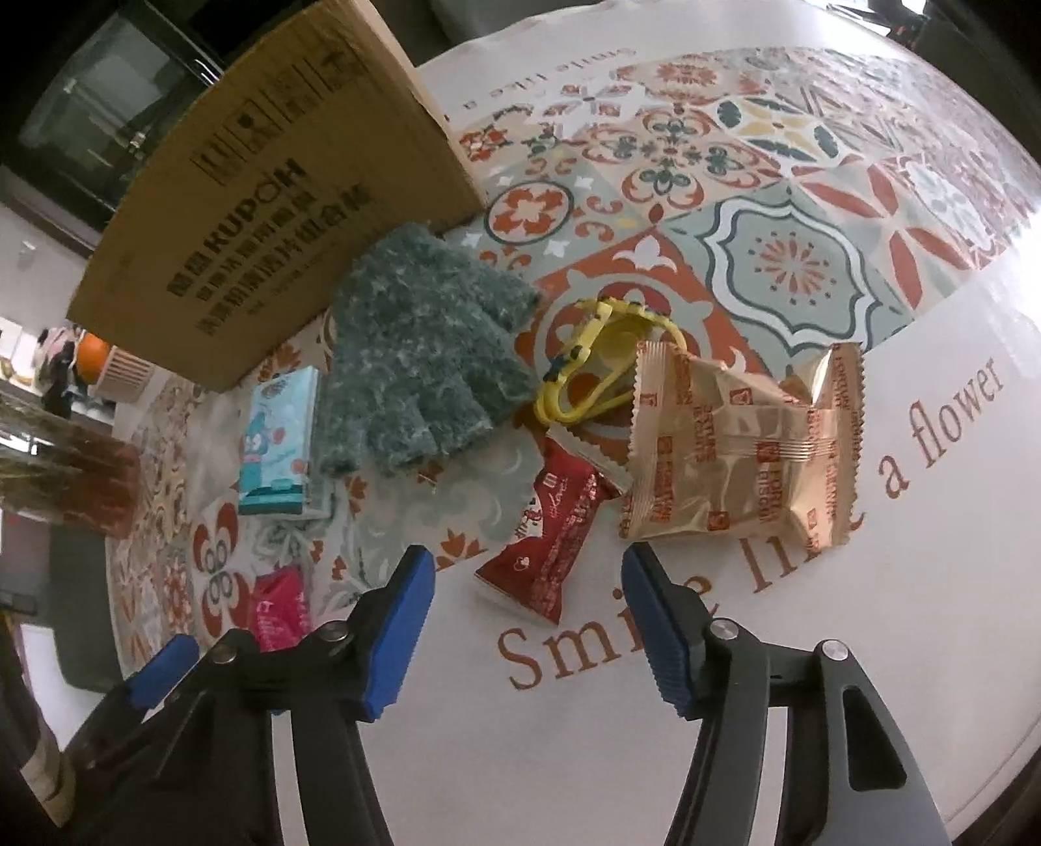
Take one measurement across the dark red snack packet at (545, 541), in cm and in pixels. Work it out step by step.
Actual size ≈ 5.8 cm
Edge pixels: (515, 601), (595, 447)
Size in the image = √((595 − 515)² + (601 − 447)²) = 174 px
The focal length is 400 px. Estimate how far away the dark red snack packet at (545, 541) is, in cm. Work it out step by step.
Distance from the camera = focal length × actual size / size in the image = 400 × 5.8 / 174 = 13.3 cm
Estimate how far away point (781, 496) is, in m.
0.095
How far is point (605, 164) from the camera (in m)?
0.182
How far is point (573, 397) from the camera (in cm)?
15.4
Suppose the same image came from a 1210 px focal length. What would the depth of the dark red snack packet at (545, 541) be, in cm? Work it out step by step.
Distance from the camera = focal length × actual size / size in the image = 1210 × 5.8 / 174 = 40.3 cm
